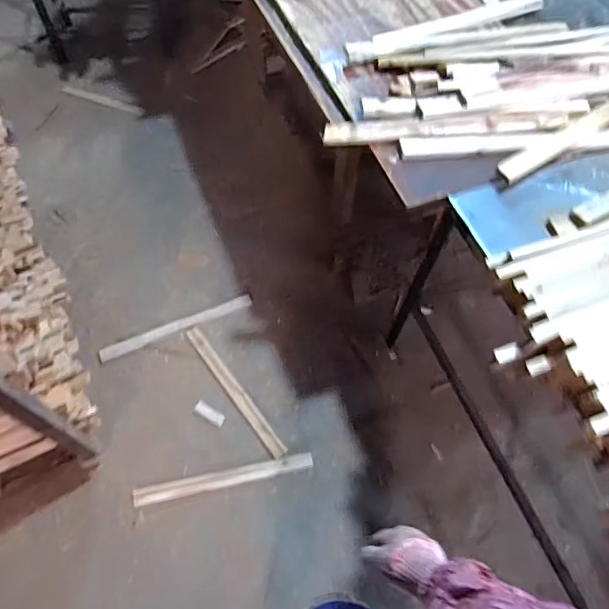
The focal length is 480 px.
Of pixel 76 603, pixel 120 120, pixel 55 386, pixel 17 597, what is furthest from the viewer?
pixel 120 120

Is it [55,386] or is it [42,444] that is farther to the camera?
[42,444]

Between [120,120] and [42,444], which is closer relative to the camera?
[42,444]

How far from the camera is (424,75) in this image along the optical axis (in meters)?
1.02

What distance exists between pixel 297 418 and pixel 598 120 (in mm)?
1032

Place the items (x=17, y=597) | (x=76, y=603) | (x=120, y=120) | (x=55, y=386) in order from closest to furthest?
(x=55, y=386)
(x=76, y=603)
(x=17, y=597)
(x=120, y=120)

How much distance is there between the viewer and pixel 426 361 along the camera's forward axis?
4.671ft

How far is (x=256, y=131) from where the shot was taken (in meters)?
1.85

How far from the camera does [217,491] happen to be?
127.0 centimetres

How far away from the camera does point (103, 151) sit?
1.96m

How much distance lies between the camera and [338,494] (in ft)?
4.19

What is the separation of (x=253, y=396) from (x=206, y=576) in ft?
1.54

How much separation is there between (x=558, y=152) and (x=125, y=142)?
1659 mm

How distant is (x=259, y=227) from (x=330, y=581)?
1.10 metres

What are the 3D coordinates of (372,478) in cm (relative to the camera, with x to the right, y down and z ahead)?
(18.3, 47.0, 129.3)

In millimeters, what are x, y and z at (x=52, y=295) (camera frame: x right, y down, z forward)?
(-689, -26, 1311)

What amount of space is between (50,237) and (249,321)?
778mm

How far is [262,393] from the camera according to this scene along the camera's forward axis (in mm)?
1412

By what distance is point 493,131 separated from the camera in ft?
3.29

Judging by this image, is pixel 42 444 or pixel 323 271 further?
pixel 323 271

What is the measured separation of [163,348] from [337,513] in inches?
27.72

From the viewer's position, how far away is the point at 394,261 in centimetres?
160.0

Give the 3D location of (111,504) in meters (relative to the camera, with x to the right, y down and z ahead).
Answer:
(-0.501, 0.520, 1.244)
